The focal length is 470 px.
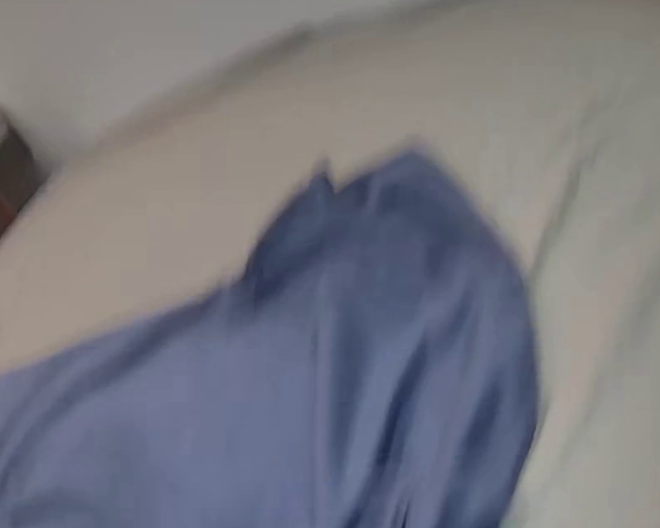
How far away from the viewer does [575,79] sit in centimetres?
47.5

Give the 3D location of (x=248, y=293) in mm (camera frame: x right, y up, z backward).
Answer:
(-63, -21, -363)

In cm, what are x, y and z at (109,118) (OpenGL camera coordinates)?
(-79.5, 57.0, -160.3)

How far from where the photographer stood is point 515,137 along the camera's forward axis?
41.4cm

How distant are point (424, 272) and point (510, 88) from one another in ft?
1.054

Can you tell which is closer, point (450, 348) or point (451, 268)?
point (450, 348)

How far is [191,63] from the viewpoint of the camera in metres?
1.436

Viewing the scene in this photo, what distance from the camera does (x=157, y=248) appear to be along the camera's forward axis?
21.31 inches

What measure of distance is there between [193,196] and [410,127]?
28.8cm

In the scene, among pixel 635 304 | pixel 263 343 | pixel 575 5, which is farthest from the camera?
pixel 575 5

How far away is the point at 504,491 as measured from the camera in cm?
18.5

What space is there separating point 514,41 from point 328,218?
0.473 metres

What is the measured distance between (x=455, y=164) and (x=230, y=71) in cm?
100.9

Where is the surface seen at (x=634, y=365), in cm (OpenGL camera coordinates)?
(15.9, -4.5, -20.8)

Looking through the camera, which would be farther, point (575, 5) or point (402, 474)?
point (575, 5)

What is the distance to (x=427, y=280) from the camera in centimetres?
29.8

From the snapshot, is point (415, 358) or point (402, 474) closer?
point (402, 474)

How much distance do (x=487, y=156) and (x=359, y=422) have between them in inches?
10.86

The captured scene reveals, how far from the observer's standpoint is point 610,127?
14.85 inches

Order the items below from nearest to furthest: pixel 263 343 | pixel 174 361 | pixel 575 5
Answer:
pixel 263 343, pixel 174 361, pixel 575 5

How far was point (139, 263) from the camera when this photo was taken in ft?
1.756

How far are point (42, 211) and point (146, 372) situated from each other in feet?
3.429

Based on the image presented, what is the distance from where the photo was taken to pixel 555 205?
12.66 inches
